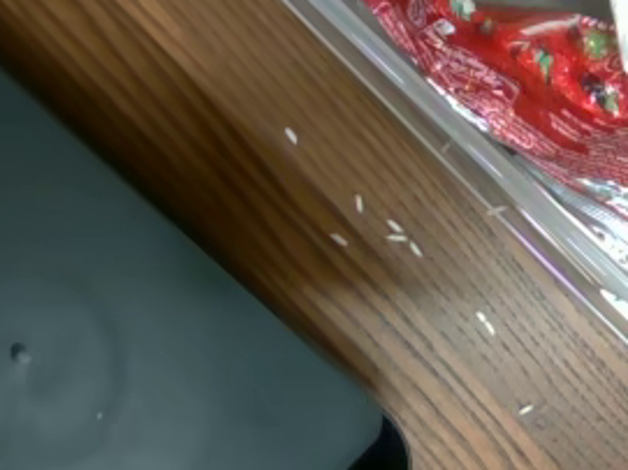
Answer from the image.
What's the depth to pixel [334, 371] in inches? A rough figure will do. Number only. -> 11
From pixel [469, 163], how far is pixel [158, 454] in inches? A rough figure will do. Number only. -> 6
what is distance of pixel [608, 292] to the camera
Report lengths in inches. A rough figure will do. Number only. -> 11
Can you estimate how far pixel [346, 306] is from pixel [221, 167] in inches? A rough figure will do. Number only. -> 3
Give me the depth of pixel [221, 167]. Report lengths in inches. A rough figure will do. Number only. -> 11
